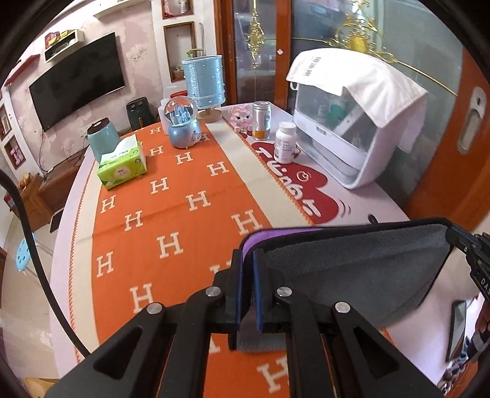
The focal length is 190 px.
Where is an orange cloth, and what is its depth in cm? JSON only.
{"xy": [171, 208], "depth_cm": 37.5}
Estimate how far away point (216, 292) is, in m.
0.076
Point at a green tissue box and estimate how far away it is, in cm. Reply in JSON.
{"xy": [122, 163], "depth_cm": 39.7}
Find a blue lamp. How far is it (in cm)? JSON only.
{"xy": [203, 80], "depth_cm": 50.2}
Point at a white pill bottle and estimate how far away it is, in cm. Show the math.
Pixel: (285, 142)
Opposite edges: (274, 142), (296, 142)
Apparent size = 296 − 274 = 22 px
Actual size ≈ 5.2 cm
Distance from the camera = focal length × actual size ÷ apparent size = 190 × 5.2 ÷ 22 = 44.9 cm
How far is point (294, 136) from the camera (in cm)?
40.6
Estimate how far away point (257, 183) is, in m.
0.414
